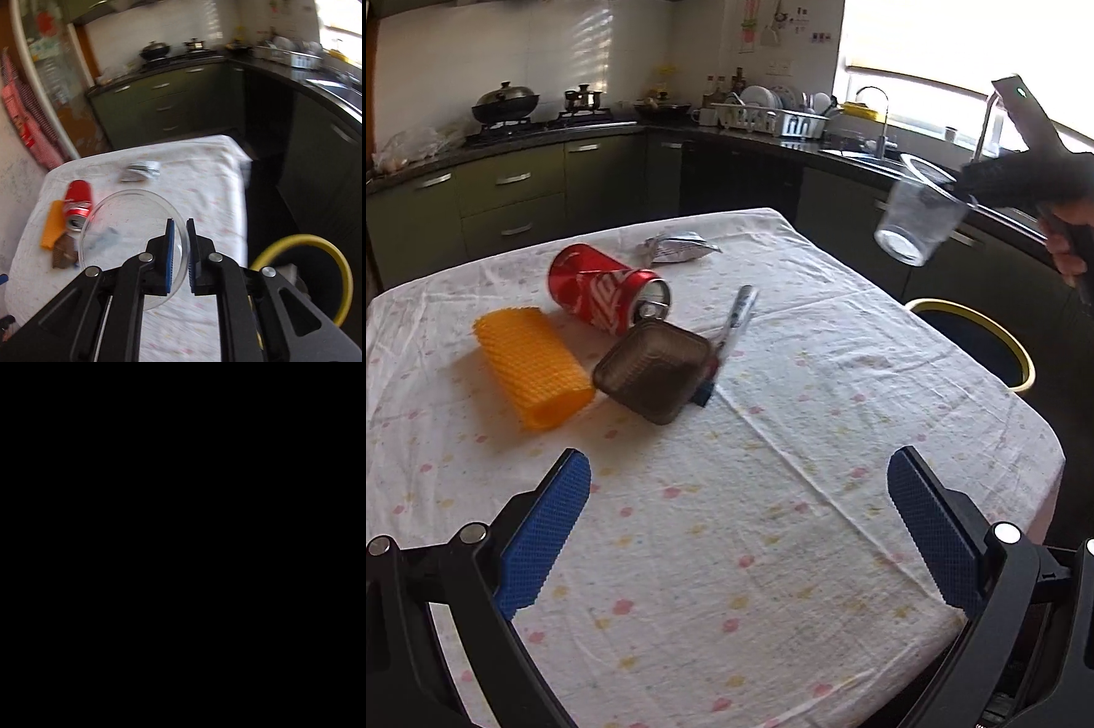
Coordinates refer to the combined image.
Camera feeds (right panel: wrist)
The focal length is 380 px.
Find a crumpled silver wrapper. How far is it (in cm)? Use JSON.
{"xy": [675, 248], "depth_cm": 44.7}
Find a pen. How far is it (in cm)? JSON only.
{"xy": [734, 321], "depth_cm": 30.9}
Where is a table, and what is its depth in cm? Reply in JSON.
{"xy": [799, 437], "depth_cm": 25.8}
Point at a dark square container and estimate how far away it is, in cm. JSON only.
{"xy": [655, 381], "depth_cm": 25.5}
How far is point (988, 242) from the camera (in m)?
0.70
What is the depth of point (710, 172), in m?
1.29
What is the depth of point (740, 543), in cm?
19.1
